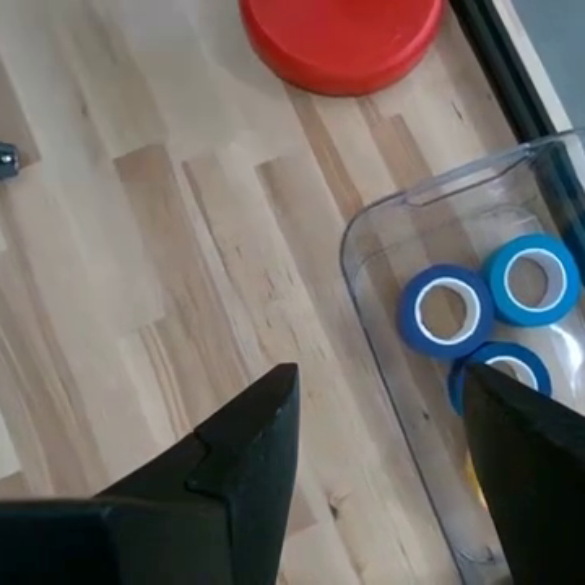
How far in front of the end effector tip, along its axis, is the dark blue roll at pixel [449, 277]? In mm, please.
About 231 mm along the axis.
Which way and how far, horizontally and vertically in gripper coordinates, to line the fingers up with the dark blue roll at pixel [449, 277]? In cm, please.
The gripper should go 6.2 cm to the right and 5.6 cm down.
